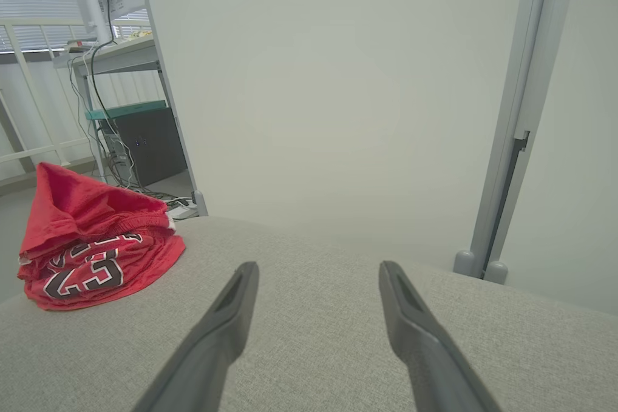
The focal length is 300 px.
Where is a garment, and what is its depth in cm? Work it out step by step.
Position in the image: (95, 254)
Edge pixels: (90, 305), (115, 187)
Size in the image = sqrt((115 - 90)^2 + (305 - 187)^2) = 121 px
True size ≈ 15.6 cm
Depth = focal length * true size / size in the image = 300 * 15.6 / 121 = 38.7 cm
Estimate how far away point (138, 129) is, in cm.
182.1
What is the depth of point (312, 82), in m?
0.699
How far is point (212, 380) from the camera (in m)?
0.068
